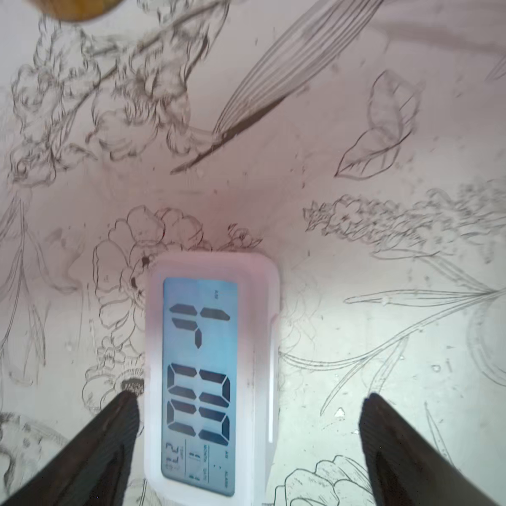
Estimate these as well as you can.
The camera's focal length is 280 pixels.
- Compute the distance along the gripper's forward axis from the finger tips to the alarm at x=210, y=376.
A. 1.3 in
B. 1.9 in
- B. 1.9 in
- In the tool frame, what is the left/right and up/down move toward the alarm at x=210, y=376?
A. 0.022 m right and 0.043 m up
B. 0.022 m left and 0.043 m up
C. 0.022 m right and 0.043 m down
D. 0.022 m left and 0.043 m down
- D. 0.022 m left and 0.043 m down
